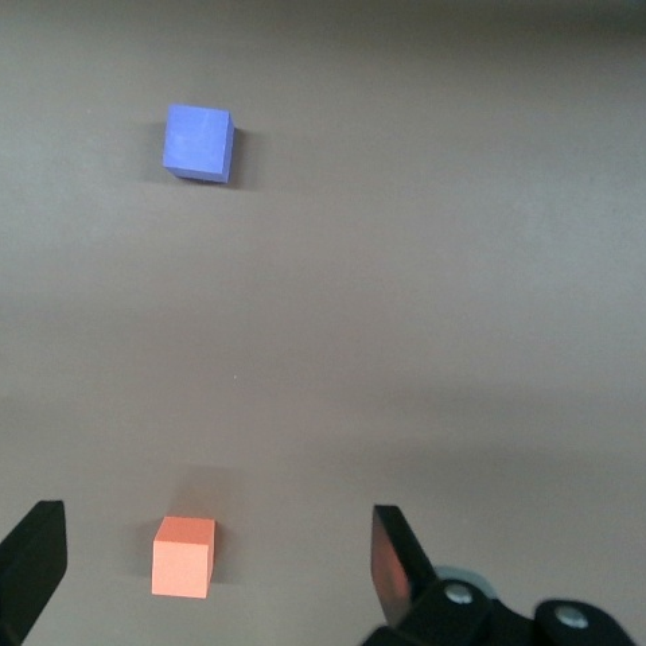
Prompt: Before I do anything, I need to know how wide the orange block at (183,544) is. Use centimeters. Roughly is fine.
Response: 6

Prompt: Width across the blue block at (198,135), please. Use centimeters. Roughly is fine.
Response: 6

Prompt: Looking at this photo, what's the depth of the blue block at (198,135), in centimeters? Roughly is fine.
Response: 50

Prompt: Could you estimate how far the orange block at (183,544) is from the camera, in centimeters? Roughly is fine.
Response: 56

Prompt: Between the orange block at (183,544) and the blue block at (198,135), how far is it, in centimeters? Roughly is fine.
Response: 42

